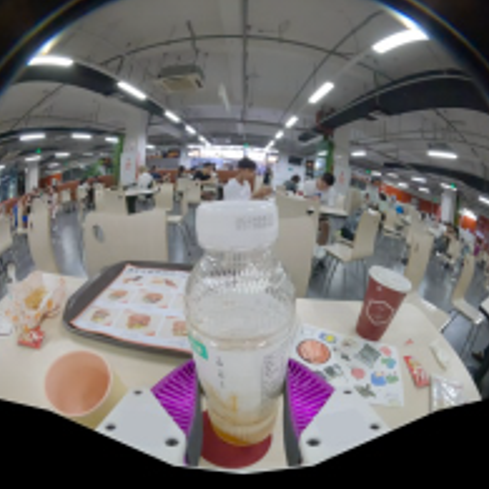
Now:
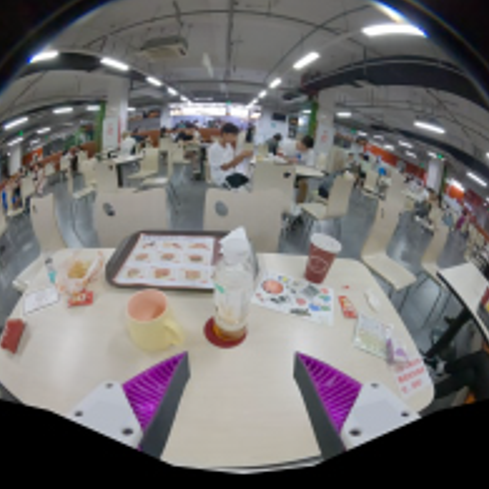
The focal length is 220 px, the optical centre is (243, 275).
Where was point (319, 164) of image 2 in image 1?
[338, 206]
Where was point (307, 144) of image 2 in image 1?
[327, 181]
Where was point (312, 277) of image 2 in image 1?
[367, 331]
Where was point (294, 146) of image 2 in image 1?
[314, 185]
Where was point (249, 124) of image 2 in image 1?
[266, 168]
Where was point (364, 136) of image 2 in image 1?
[379, 176]
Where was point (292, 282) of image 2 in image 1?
[340, 341]
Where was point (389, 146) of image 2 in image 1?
[403, 184]
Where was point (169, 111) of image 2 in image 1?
[187, 152]
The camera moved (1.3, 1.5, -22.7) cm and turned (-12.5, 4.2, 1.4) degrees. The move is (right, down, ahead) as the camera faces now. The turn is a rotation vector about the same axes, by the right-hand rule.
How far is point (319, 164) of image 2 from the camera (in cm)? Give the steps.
In image 1: (338, 206)
Lens distortion: too large to triangulate
Estimated depth ≈ 496.3 cm
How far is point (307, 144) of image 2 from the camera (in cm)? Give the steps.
In image 1: (327, 181)
Lens distortion: too large to triangulate
Estimated depth ≈ 236.4 cm
